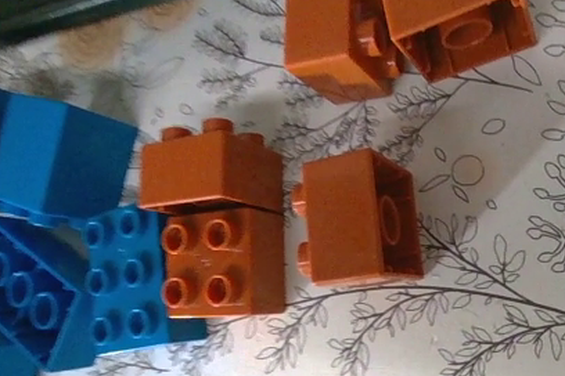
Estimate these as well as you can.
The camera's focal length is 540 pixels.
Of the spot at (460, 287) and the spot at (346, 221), the spot at (460, 287) is lower.
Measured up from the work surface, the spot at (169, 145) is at 31 mm.
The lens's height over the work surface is 148 mm.
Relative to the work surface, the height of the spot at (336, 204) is 31 mm.
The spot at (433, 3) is 31 mm above the work surface.
